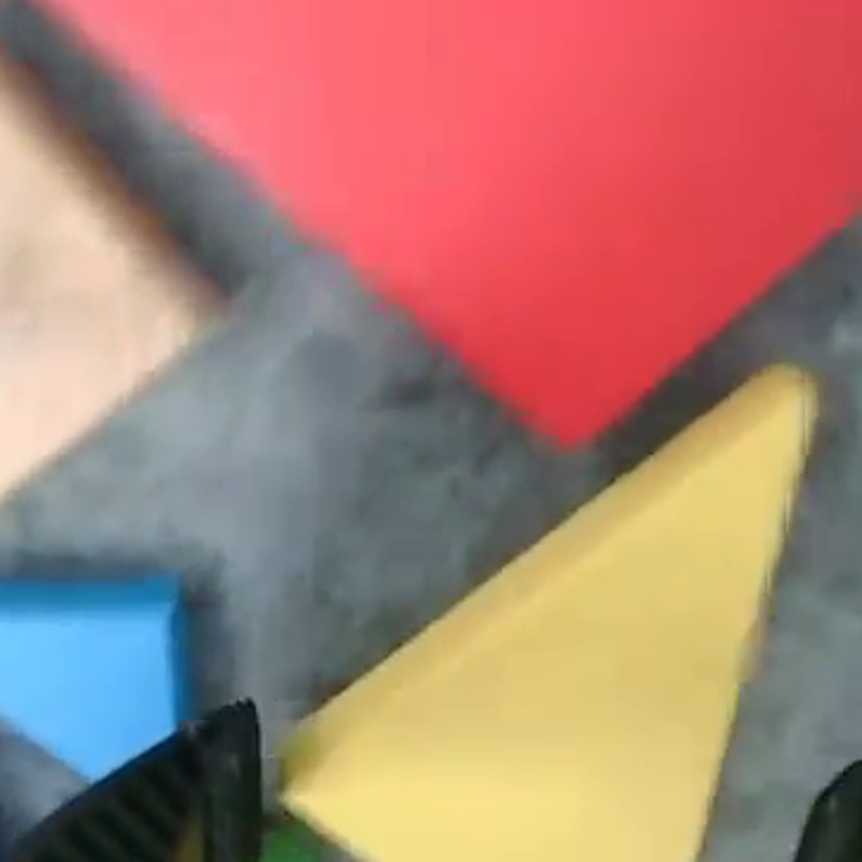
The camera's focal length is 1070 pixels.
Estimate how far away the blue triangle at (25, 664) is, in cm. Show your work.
Real span ≈ 1.8 cm
Edges: (24, 580), (27, 737)
Span in the image = √((27 − 24)² + (737 − 580)²) = 157 px
Distance from the camera = focal length × real span ÷ span in the image = 1070 × 1.8 ÷ 157 = 12.3 cm
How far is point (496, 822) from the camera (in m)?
0.114
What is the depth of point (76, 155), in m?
0.096
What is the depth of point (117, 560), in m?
0.120
